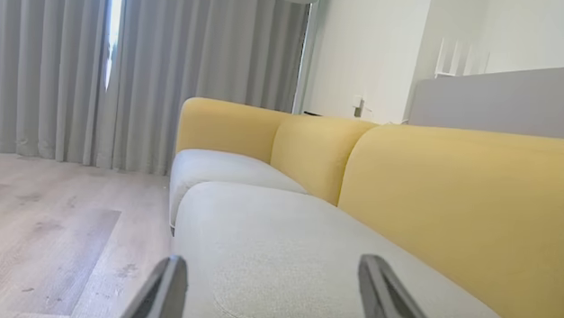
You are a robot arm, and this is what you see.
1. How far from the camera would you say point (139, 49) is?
Roughly 3.48 metres
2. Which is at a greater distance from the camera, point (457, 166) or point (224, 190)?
Point (224, 190)
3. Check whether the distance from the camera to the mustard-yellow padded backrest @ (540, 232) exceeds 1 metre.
Nope
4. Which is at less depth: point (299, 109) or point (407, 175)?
Point (407, 175)
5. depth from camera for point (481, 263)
Roughly 0.91 metres
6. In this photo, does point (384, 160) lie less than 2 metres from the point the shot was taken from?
Yep
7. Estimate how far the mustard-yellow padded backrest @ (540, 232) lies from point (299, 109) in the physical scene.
Roughly 2.89 metres
